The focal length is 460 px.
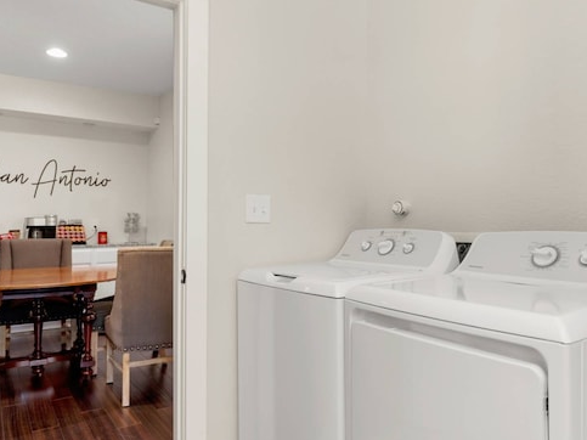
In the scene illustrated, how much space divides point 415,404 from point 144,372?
275 centimetres

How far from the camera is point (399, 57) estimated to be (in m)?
2.04

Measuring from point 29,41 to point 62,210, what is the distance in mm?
1964

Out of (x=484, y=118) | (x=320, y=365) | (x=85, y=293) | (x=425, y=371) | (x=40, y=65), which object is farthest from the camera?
(x=40, y=65)

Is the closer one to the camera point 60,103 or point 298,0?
point 298,0

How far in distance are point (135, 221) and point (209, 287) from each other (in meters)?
4.12

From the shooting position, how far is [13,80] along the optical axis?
15.2 ft

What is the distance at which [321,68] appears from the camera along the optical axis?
203cm

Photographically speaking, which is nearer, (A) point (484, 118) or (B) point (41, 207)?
(A) point (484, 118)

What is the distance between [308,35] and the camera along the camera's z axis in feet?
6.52

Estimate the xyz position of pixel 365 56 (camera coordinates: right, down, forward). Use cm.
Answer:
(34, -78, 220)

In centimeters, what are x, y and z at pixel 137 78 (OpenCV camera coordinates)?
(-156, -142, 468)

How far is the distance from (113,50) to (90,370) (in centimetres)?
255

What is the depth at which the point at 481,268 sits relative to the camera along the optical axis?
148cm

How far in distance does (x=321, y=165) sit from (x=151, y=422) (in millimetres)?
1675

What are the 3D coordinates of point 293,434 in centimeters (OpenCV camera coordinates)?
(0, 69, 148)

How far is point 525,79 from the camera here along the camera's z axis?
1593mm

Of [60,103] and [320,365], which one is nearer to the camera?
[320,365]

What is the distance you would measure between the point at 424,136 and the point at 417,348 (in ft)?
3.66

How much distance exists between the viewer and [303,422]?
4.72 ft

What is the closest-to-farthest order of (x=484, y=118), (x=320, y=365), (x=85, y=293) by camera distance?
(x=320, y=365) → (x=484, y=118) → (x=85, y=293)

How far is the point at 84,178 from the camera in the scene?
17.3 ft

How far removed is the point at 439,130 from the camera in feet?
6.18
